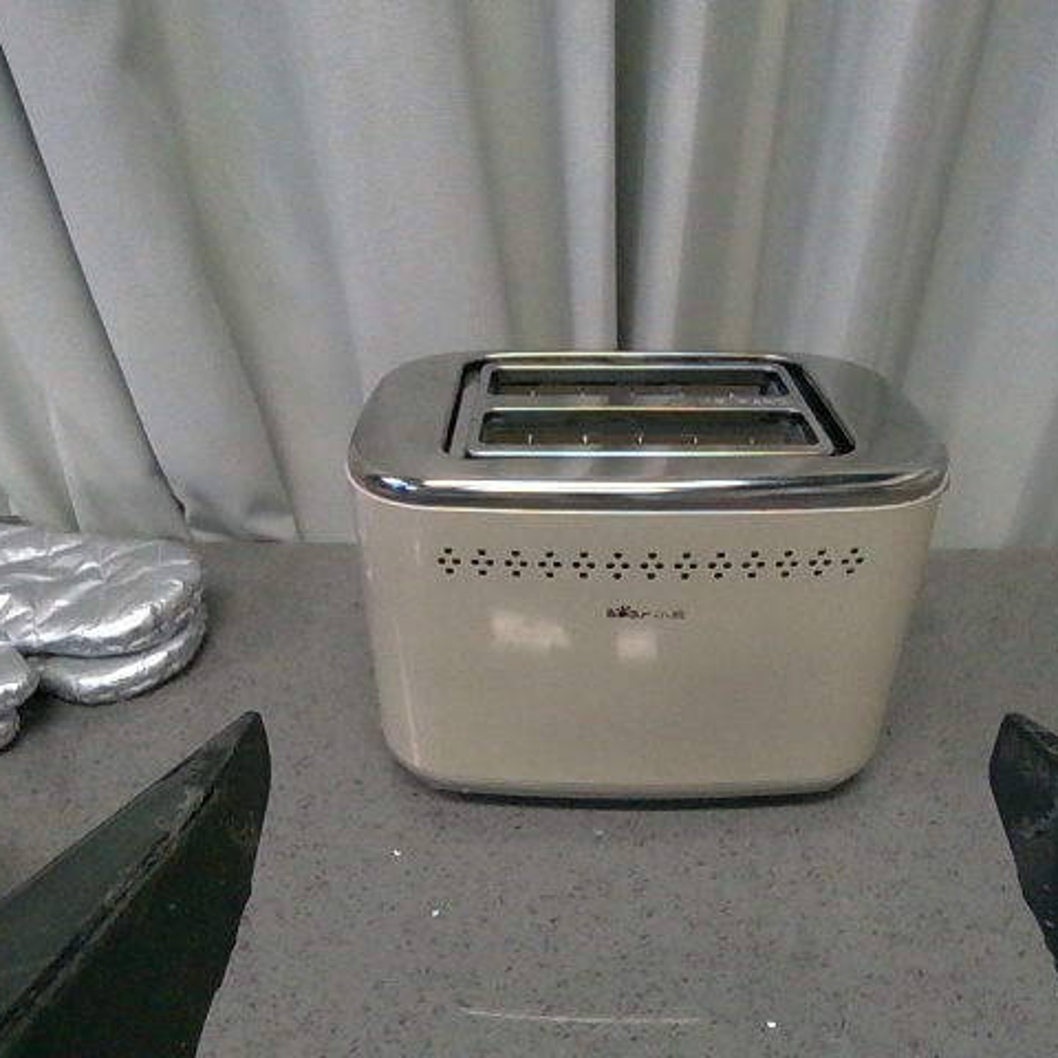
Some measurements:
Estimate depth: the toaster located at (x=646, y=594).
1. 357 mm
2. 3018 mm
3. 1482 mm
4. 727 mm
1
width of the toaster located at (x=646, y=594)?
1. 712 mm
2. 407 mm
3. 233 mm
3
